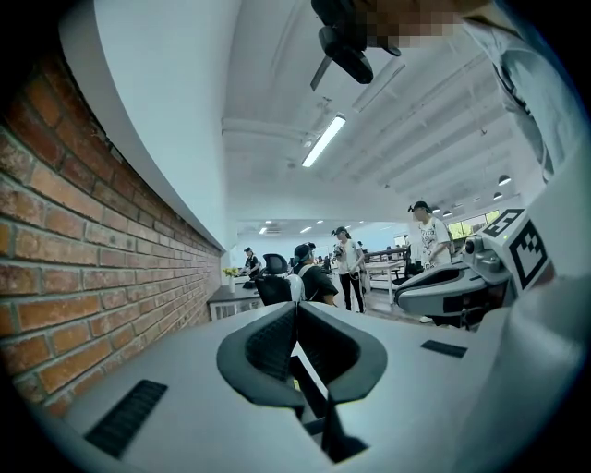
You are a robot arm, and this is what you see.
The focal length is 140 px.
<question>Compared with the surface at x=330, y=122, is the surface at x=343, y=135 closer to the camera? Answer yes or no.</question>
<answer>No.</answer>
<question>How far from the surface at x=330, y=122 is the surface at x=250, y=209?</question>
<answer>About 2.46 metres.</answer>
<question>Estimate depth: the surface at x=266, y=115.</question>
<answer>About 1.81 metres.</answer>
<question>Say how much deeper the surface at x=349, y=123 sits than the surface at x=219, y=124.</question>
<answer>About 0.94 metres.</answer>
<question>Next, the distance between the surface at x=343, y=135 and the surface at x=266, y=115.</question>
<answer>About 1.64 metres.</answer>
<question>Is the surface at x=250, y=209 less than 1 metre from the camera? Answer yes or no.</question>
<answer>No.</answer>
<question>Using depth, how far is the surface at x=219, y=124 from the surface at x=215, y=170?</question>
<answer>About 0.56 metres.</answer>
